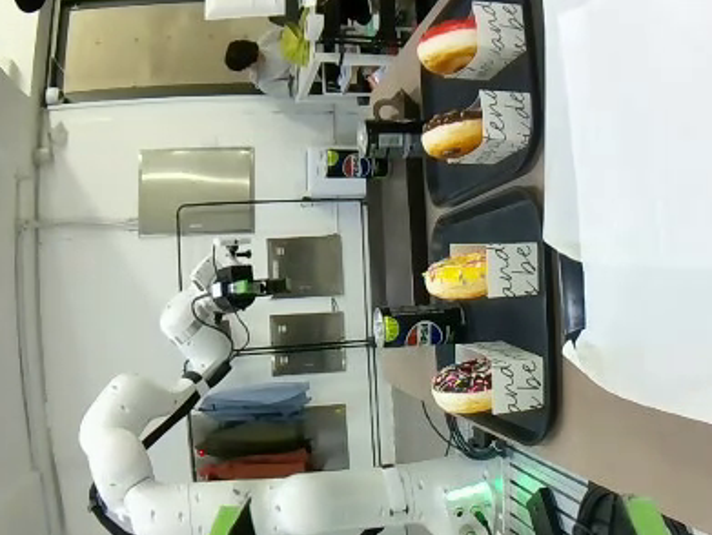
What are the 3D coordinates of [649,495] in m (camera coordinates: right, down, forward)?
(0.228, 0.177, 0.458)

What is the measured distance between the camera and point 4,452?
3.20 m

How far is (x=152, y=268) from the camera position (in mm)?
4217

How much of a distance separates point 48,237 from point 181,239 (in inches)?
36.67

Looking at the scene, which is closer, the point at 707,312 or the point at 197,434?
the point at 707,312

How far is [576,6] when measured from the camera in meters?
0.50

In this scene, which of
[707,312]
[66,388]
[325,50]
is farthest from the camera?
[66,388]

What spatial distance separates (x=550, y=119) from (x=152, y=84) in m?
4.30

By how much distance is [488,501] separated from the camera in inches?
43.05

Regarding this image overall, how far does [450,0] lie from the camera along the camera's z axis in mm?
827

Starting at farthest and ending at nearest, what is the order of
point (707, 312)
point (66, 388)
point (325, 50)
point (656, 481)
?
point (66, 388), point (325, 50), point (656, 481), point (707, 312)

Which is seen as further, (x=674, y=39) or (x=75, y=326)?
(x=75, y=326)

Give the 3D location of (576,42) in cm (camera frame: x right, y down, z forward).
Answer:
(17.0, -18.1, 48.1)

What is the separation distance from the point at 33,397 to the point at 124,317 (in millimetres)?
801

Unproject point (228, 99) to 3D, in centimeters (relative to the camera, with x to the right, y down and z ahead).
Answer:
(-88.5, -116.4, 440.6)

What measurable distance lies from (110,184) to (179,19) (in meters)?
1.28

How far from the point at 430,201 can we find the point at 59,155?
3945mm

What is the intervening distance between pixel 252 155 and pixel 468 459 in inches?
139.11

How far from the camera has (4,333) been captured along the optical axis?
347.3 centimetres

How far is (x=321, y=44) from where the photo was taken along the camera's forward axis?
297.9 cm

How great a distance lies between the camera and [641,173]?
0.43 m

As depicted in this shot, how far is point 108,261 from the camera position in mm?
4178

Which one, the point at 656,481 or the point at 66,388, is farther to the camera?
the point at 66,388
